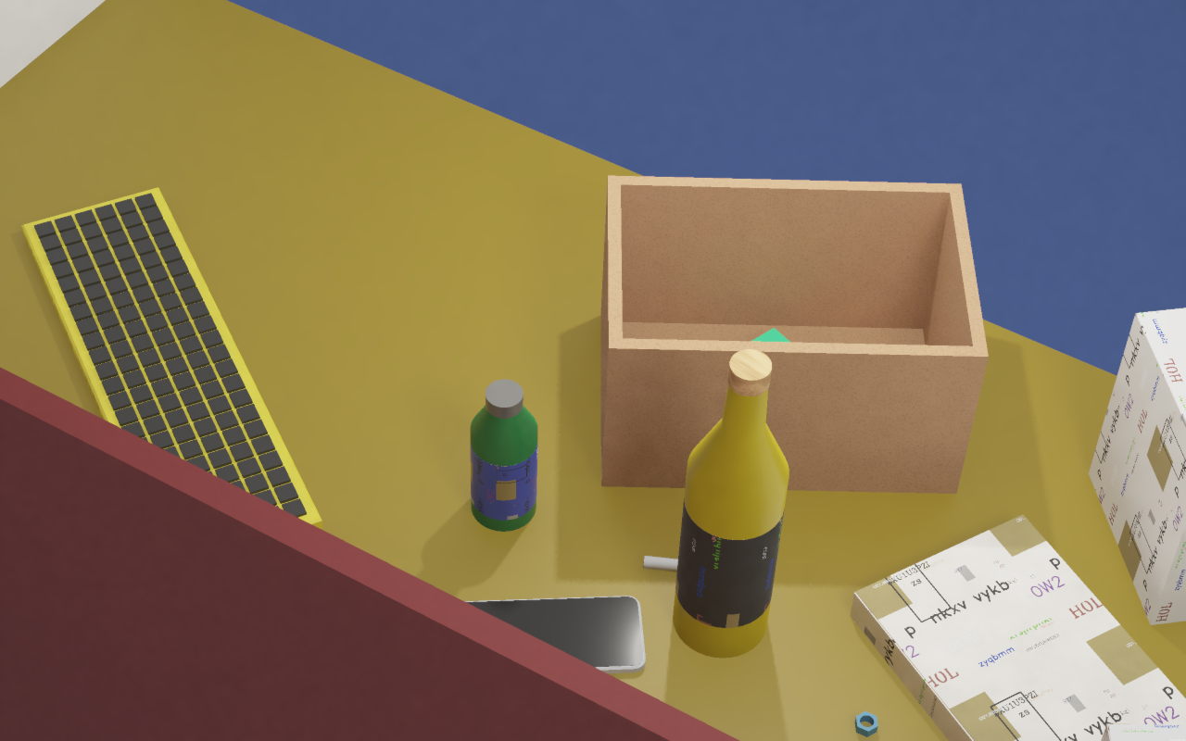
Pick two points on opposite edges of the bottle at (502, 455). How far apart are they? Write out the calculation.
Physical size ≈ 5.3 cm
Edges: (471, 455), (536, 455)
Size in pixels = 536 − 471 = 65 px
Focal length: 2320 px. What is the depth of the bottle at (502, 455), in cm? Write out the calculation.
Distance from the camera = focal length × physical size / size in pixels = 2320 × 5.3 / 65 = 189.2 cm
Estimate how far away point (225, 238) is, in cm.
213.6
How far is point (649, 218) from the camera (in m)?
1.981
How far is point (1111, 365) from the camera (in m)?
3.049
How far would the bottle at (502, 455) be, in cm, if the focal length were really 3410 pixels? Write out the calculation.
Distance from the camera = focal length × physical size / size in pixels = 3410 × 5.3 / 65 = 278.0 cm
